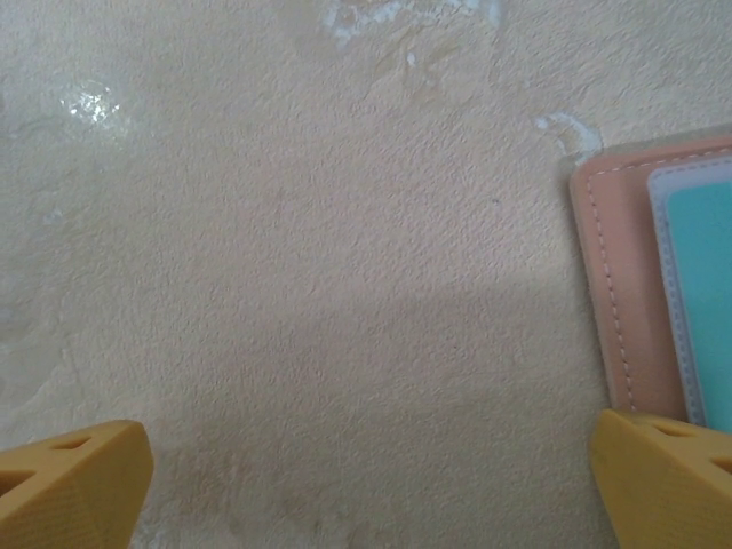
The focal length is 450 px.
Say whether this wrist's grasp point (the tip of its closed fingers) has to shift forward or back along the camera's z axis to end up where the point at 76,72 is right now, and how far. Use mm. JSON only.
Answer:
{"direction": "forward", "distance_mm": 20}

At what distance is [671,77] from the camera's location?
0.320ft

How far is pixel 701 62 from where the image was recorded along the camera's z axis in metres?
0.097

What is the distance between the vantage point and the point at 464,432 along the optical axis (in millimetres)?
97

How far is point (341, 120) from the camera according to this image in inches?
4.13

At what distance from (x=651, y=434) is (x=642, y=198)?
4.9 centimetres

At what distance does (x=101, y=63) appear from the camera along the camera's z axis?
0.113 metres

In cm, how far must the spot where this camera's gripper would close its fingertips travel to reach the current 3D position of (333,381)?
1.4

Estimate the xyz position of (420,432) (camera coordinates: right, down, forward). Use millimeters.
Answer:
(13, 36, 98)

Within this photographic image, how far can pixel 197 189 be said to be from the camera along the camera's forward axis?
0.108 m

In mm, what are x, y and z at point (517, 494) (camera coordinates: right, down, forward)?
(34, 48, 95)

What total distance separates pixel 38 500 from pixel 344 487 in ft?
0.190

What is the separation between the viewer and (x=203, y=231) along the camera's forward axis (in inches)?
4.21

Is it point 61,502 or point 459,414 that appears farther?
point 459,414

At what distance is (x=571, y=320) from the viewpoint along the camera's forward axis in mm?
97

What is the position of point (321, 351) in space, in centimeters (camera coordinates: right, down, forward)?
(-0.9, 1.8, 10.2)

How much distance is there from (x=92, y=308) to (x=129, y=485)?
1.75 inches

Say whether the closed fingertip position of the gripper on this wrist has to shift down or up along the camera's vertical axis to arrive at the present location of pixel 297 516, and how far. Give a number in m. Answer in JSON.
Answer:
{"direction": "down", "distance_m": 0.021}

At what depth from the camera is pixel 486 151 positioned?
0.101m

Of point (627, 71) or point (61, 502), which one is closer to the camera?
point (61, 502)

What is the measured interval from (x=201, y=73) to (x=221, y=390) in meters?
0.077

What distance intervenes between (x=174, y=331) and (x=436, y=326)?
62mm

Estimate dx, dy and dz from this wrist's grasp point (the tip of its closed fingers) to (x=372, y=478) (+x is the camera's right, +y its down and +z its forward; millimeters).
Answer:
(2, 12, 5)

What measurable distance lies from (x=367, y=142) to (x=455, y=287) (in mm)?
39

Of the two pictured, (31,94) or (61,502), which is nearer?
(61,502)
